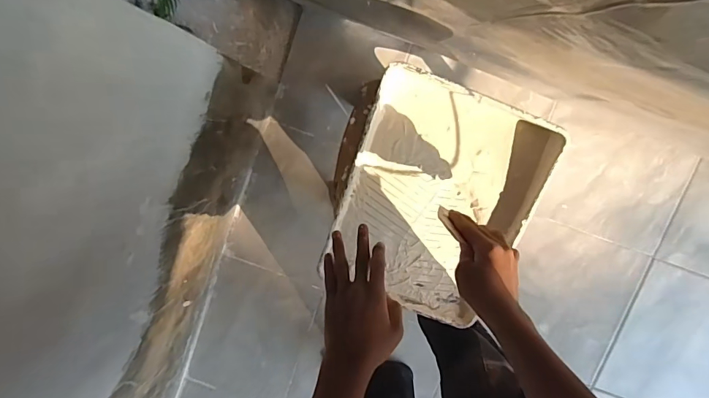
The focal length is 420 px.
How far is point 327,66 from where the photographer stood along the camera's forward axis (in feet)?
3.741

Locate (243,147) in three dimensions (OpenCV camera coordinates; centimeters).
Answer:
(-27.4, -12.9, 105.4)

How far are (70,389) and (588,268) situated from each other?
117.0 centimetres

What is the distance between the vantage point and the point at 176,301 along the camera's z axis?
0.965m

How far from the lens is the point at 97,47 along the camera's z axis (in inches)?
16.81

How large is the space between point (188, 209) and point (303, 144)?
38.3cm

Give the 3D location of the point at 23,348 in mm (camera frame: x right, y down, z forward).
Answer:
(-385, 174, 495)

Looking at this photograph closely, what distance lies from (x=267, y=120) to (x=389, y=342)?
789mm

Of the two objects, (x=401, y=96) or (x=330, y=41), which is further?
(x=330, y=41)

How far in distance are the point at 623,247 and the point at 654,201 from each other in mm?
144

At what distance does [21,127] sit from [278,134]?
77.7 centimetres

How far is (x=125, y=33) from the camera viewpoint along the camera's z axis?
18.17 inches

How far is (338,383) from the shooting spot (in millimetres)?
455

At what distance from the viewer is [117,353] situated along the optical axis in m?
0.760

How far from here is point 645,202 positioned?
1106 mm

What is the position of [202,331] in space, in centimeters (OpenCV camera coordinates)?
(-44.5, 39.0, 124.7)

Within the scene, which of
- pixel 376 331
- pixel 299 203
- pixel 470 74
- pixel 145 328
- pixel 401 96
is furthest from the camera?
pixel 299 203

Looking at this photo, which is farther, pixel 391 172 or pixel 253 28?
pixel 253 28

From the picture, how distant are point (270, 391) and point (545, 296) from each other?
2.723 feet

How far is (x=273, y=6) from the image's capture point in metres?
1.122

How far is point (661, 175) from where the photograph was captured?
3.532 ft

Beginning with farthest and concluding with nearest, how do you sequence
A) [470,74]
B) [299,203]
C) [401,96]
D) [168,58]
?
1. [299,203]
2. [470,74]
3. [401,96]
4. [168,58]

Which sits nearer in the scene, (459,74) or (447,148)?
(447,148)
